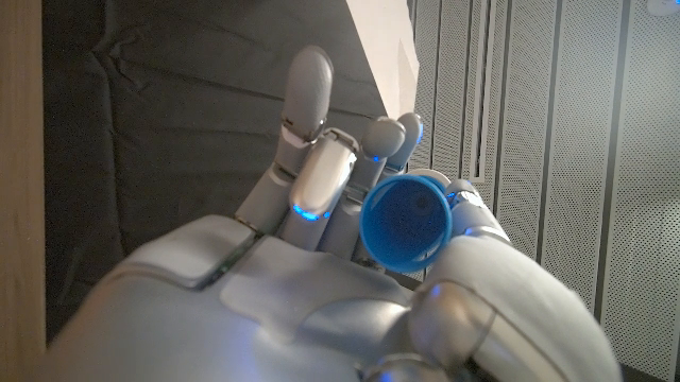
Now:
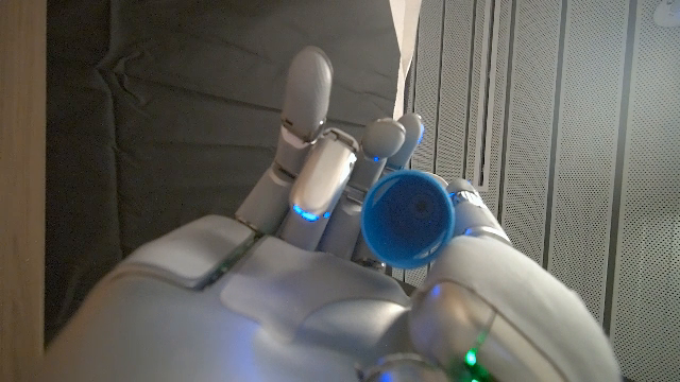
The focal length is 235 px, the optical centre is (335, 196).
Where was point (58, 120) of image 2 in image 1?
[55, 103]
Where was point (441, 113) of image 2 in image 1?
[438, 103]
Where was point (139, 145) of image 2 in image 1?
[136, 130]
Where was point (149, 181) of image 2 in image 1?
[146, 166]
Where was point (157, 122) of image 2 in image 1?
[154, 107]
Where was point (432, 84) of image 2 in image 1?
[429, 74]
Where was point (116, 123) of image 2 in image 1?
[113, 107]
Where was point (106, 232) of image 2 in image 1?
[105, 215]
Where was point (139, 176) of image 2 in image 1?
[137, 160]
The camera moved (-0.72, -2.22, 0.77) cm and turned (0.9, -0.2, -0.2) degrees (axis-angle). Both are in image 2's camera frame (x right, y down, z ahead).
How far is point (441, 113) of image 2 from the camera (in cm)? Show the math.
In image 1: (438, 103)
Lens distortion: small, but non-square pixels can throw off triangulation
Depth ≈ 104.1 cm
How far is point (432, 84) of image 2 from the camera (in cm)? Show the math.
In image 1: (429, 74)
Lens distortion: small, but non-square pixels can throw off triangulation
Depth ≈ 104.8 cm
